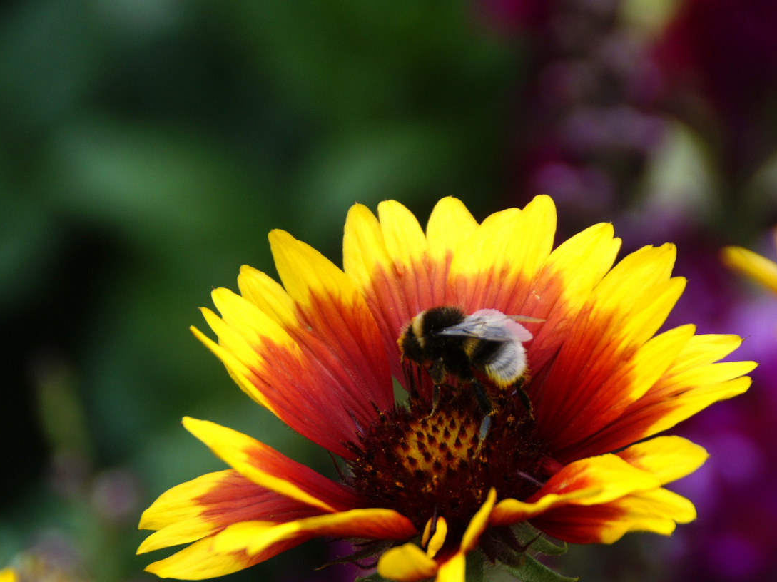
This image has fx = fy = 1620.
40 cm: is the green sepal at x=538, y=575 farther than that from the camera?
nope

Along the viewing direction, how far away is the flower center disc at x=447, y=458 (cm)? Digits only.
19.7

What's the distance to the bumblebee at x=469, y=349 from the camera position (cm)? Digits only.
20.4

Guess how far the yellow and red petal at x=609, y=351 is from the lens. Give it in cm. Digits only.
18.5

